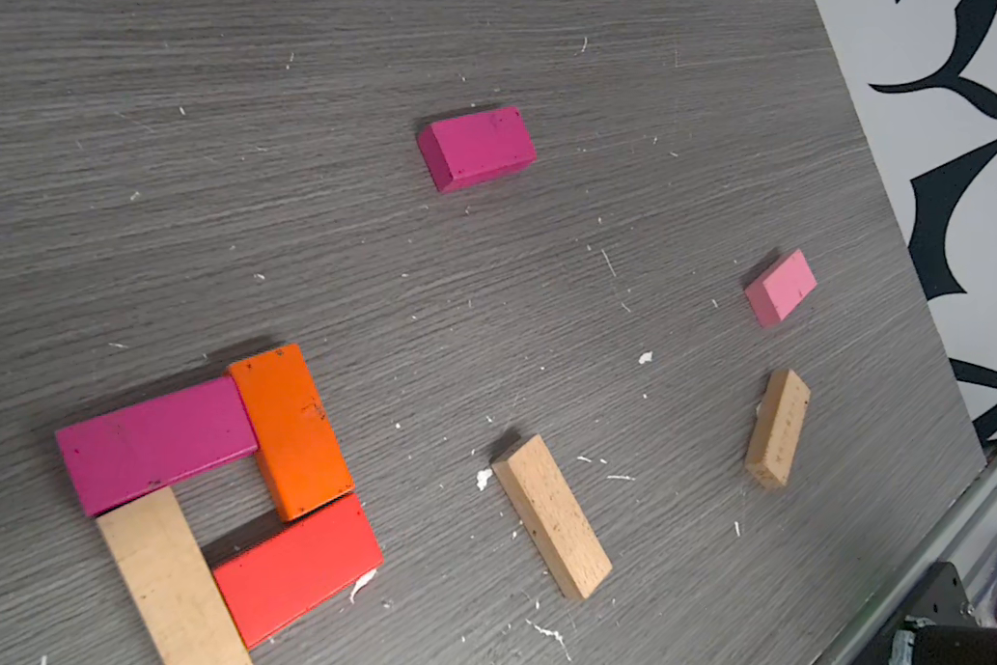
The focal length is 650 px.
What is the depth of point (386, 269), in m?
0.305
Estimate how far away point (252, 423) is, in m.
0.244
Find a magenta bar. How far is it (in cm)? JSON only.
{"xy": [157, 443], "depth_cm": 22.6}
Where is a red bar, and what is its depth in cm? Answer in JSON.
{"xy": [295, 568], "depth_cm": 24.2}
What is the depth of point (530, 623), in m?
0.309
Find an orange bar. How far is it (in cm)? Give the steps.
Location: (291, 430)
Edge pixels: (260, 354), (319, 508)
Size in pixels = sqrt((319 - 260)**2 + (508 - 354)**2) = 165 px
Physical size ~ 6.1 cm
Depth = focal length * physical size / size in pixels = 650 * 6.1 / 165 = 24.0 cm
